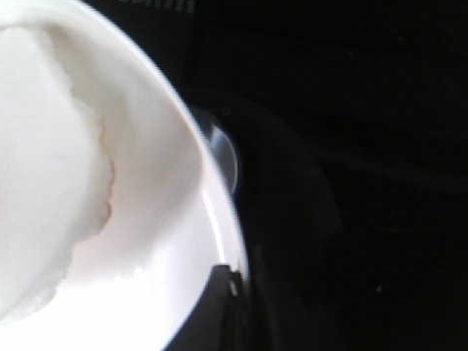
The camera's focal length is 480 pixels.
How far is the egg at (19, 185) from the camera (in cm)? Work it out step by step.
Real span ≈ 7.7 cm
Endpoints: (19, 28), (19, 317)
Span in the image = 317 - 28 = 289 px
Depth = focal length × real span / span in the image = 480 × 7.7 / 289 = 12.8 cm
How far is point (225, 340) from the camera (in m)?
0.078
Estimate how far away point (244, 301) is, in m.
0.094
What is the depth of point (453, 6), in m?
0.154
